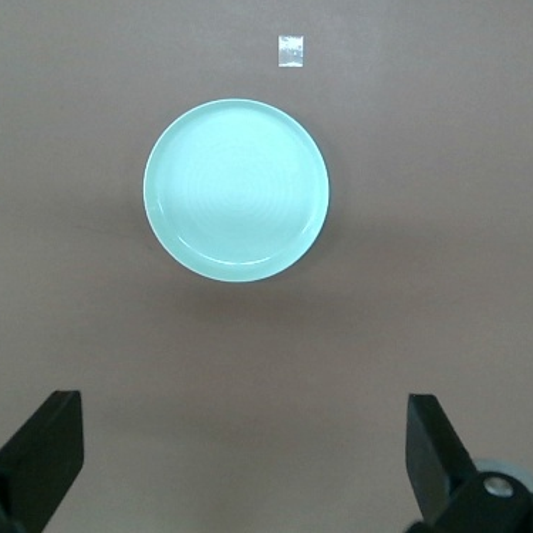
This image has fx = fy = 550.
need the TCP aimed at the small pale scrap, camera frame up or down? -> Judging by the wrist camera, the tool tip reaches alignment with the small pale scrap by moving up.
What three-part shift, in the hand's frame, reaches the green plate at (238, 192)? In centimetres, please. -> The hand-frame displacement from the fingertips to the green plate is 3.5 cm left, 3.3 cm up and 40.3 cm forward.
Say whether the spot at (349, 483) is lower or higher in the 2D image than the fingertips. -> The spot at (349, 483) is lower in the 2D image.
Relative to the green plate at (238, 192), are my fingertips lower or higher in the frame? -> The fingertips are lower in the frame.
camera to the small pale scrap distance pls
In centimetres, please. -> In this image, the depth of the small pale scrap is roughly 54.3 cm.
